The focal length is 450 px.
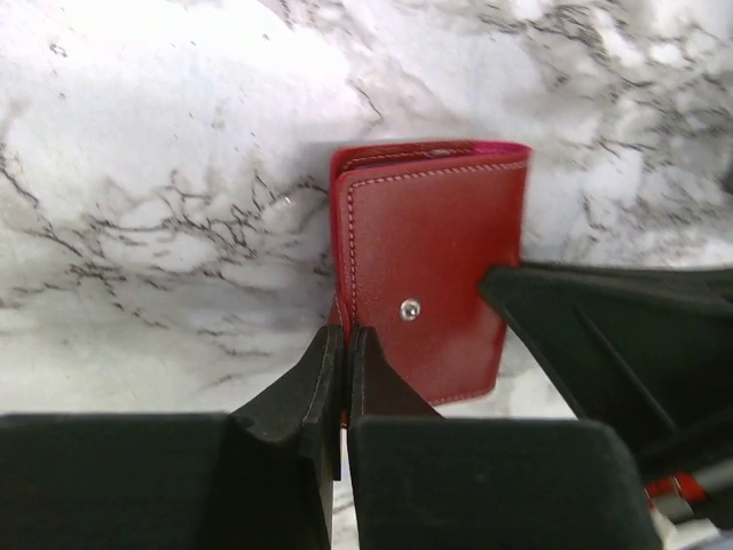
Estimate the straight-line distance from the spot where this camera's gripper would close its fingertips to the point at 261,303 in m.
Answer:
0.037

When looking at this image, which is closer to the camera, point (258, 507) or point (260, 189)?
point (258, 507)

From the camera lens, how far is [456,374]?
0.187 metres

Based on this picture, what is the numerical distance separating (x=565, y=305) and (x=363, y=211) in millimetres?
80

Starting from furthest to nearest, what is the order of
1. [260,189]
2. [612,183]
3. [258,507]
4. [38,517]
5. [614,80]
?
1. [612,183]
2. [614,80]
3. [260,189]
4. [258,507]
5. [38,517]

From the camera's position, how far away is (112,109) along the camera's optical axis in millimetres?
121

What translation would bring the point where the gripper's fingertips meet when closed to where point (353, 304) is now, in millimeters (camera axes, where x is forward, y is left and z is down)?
(3, -1, -11)

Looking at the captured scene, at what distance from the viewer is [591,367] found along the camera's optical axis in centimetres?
15.8

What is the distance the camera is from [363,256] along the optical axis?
0.147 meters

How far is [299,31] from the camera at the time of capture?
0.133 metres

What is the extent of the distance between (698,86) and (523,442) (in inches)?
10.38

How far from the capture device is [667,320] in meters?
0.143

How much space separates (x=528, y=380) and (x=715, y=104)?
174 mm

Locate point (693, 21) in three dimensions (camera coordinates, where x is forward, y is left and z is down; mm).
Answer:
(201, -146, -117)

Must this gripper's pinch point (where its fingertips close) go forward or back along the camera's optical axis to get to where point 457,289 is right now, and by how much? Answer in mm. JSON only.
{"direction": "forward", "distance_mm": 21}

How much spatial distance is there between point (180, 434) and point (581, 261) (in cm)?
23.6

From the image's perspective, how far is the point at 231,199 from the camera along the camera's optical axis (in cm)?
14.4

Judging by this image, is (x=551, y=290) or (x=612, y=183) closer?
(x=551, y=290)

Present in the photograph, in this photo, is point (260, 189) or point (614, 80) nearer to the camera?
point (260, 189)

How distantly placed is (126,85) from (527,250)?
0.171 m

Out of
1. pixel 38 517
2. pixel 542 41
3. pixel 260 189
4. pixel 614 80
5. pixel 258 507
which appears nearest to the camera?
pixel 38 517

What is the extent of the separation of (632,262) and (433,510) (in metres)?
0.267

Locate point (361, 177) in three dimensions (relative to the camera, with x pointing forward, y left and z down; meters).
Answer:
(0.135, 0.003, -0.031)

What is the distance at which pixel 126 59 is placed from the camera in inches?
4.64

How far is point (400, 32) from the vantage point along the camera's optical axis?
147 millimetres

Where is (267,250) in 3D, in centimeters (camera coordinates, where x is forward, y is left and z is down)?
(15.6, 3.6, -1.0)

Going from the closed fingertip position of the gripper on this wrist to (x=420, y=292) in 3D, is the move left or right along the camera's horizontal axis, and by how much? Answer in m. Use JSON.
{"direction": "right", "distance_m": 0.025}
